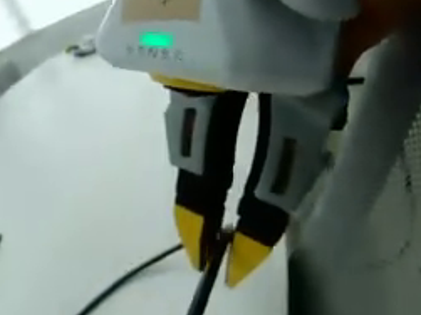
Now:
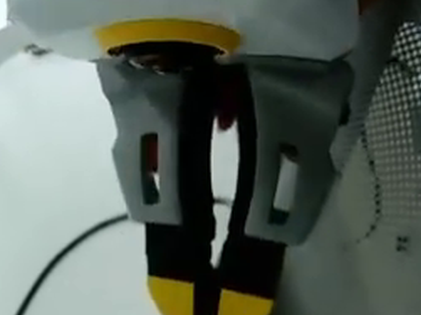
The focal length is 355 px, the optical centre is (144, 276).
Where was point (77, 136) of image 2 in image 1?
[119, 142]
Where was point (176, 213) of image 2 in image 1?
moved
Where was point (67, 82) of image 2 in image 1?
[112, 87]
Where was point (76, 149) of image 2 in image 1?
[117, 155]
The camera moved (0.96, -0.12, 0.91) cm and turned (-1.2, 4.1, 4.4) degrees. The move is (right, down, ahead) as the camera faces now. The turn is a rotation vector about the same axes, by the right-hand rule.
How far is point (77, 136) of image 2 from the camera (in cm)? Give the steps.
In image 1: (119, 142)
Lens distortion: too large to triangulate
Estimated depth ~ 54.1 cm
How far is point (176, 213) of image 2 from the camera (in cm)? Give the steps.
In image 1: it moved, so can't triangulate
Estimated depth ~ 12.3 cm
